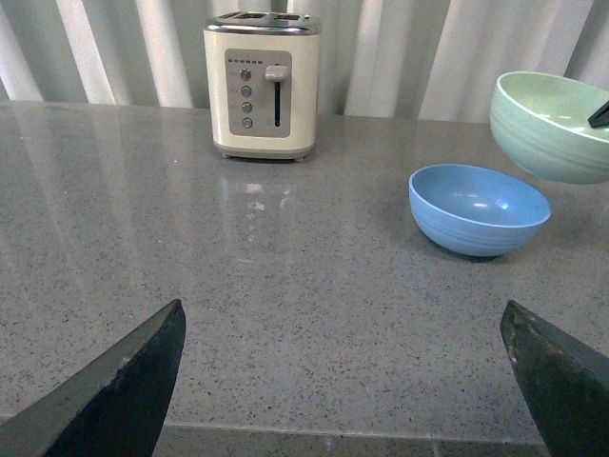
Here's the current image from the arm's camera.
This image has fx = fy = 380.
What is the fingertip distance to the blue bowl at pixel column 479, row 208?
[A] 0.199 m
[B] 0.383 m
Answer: B
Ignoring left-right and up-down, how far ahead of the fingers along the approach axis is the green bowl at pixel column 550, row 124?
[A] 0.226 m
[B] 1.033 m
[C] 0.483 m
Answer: A
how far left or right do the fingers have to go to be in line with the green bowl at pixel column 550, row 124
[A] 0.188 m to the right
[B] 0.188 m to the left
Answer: A
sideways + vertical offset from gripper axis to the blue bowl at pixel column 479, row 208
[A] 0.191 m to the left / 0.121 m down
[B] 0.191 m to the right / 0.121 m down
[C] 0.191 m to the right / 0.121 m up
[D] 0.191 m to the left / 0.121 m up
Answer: B
